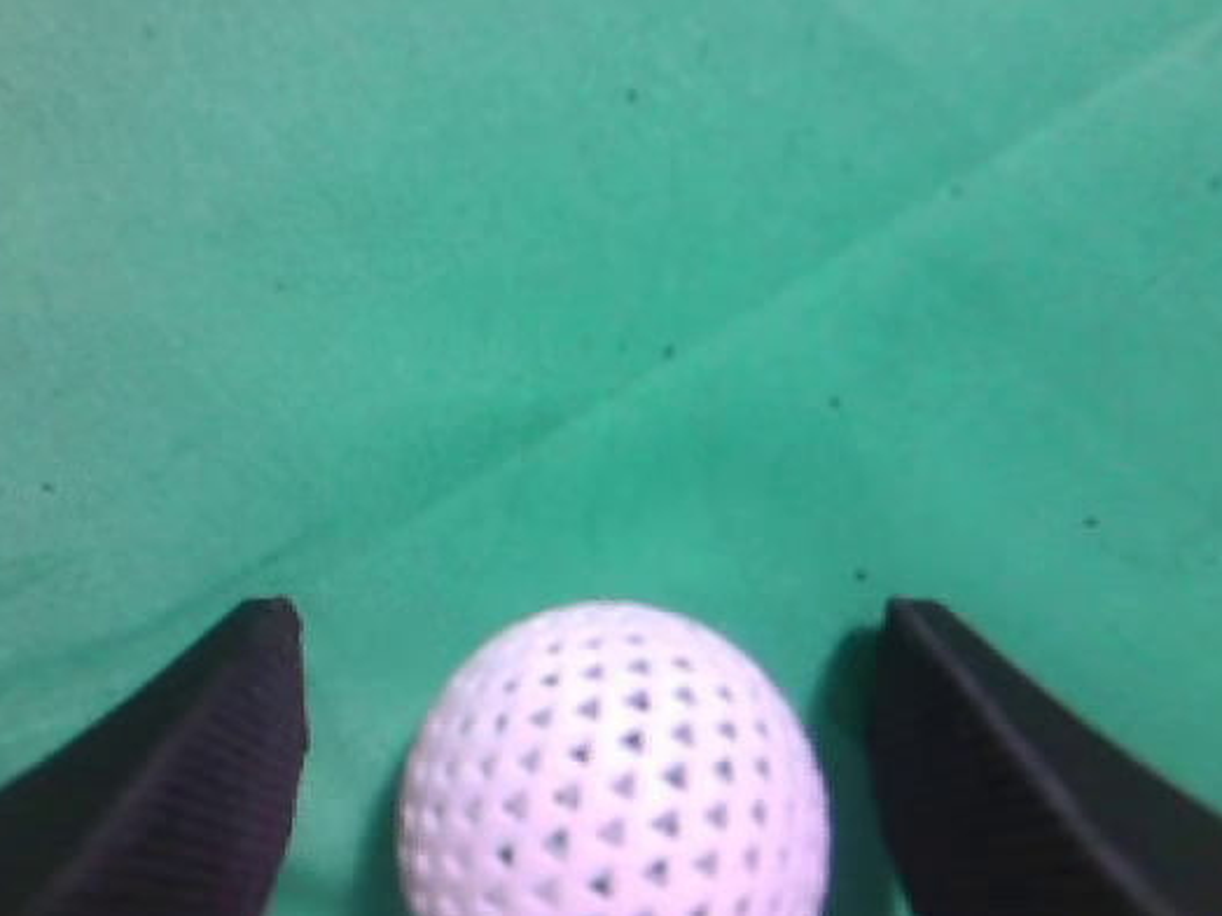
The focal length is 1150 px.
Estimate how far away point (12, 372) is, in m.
0.129
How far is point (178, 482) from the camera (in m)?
0.130
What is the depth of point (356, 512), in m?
0.130
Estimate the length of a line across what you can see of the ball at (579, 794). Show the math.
Real span ≈ 3.7 cm
Edge pixels: (400, 794), (825, 794)
Span in pixels = 825 - 400 = 425 px
